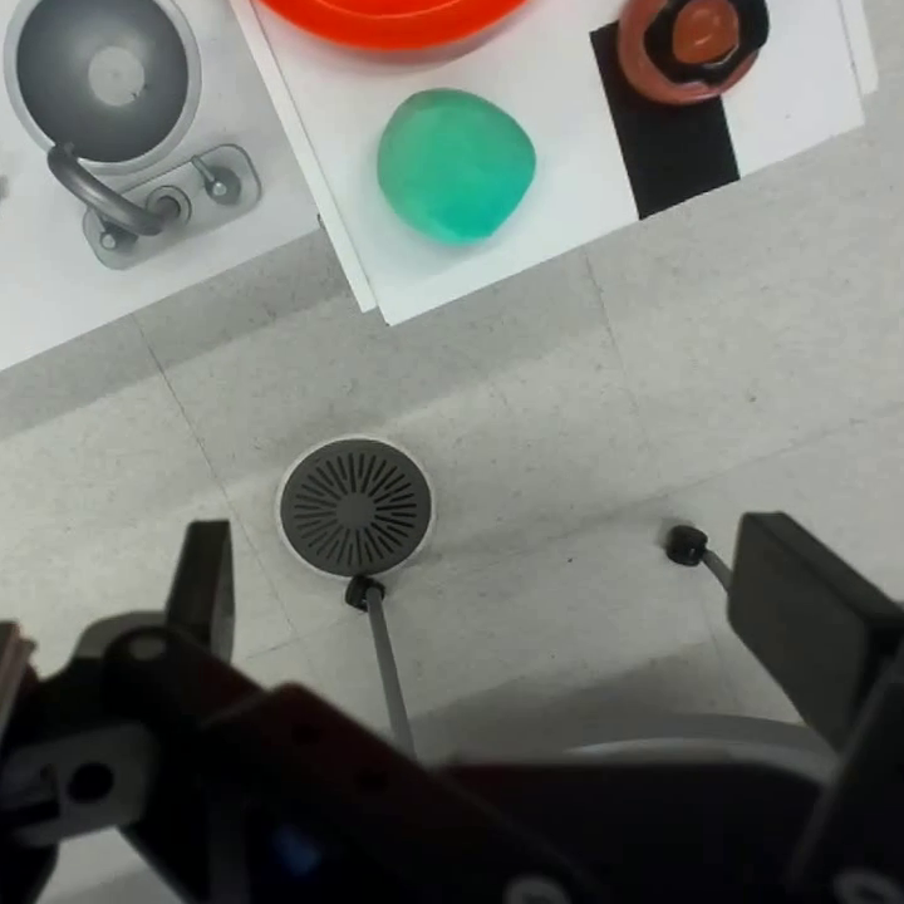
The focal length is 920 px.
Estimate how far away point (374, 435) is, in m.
1.336
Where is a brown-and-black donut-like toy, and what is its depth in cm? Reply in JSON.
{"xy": [692, 42], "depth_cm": 38.6}
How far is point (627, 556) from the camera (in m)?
1.412
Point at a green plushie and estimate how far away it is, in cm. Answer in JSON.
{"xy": [457, 158], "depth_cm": 37.7}
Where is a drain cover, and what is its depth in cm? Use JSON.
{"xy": [357, 494], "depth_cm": 133.9}
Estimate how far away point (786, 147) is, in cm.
42.5
